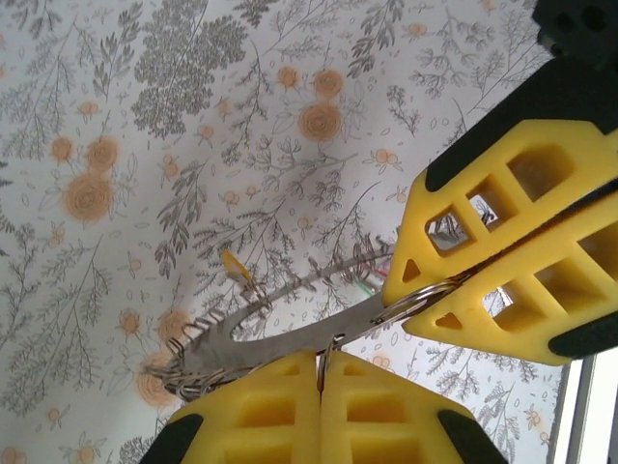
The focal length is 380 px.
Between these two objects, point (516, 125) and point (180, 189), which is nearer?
point (516, 125)

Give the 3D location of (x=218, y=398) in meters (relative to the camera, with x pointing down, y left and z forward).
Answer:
(0.030, 0.017, 0.069)

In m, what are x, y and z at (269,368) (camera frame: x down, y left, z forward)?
(0.029, 0.009, 0.080)

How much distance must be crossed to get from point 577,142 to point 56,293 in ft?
1.224

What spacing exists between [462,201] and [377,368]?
42 mm

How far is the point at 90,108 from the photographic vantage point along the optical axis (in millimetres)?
355

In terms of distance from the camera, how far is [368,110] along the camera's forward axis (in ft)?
1.153

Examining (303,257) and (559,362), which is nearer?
(559,362)

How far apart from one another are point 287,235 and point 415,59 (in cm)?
21.2

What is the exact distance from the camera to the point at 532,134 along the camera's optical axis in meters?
0.077

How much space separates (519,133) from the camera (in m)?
0.078

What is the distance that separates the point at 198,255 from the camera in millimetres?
325

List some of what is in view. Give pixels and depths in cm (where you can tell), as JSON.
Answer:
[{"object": "yellow tag", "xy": [235, 267], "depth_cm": 32.1}, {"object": "keyring", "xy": [280, 333]}]

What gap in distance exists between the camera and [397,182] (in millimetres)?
337

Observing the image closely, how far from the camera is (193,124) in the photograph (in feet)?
1.149

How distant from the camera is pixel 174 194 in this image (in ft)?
1.103

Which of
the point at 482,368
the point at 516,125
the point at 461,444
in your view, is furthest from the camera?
the point at 482,368
